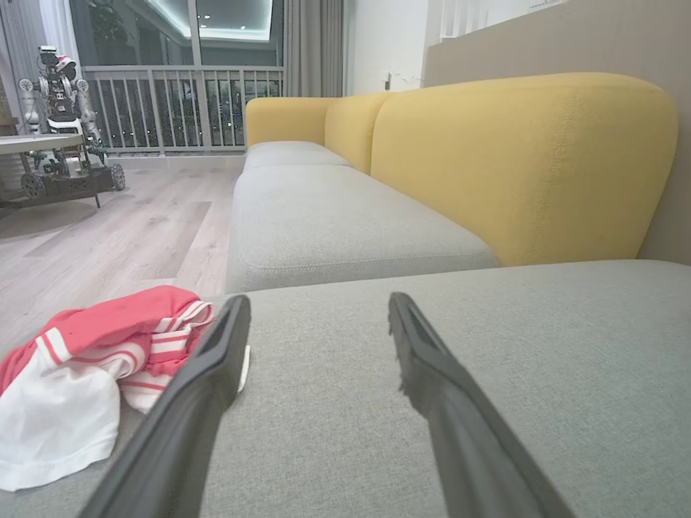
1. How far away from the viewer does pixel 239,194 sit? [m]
1.16 metres.
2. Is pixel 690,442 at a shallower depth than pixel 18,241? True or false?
true
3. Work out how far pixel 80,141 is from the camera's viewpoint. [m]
About 1.79 metres from the camera.
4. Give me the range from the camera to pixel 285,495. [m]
Depth: 0.22 metres.
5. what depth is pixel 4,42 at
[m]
I'd estimate 2.33 metres.
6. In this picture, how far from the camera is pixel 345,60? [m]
The camera is 3.06 metres from pixel 345,60.
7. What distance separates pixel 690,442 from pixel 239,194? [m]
Close to 1.14 metres.
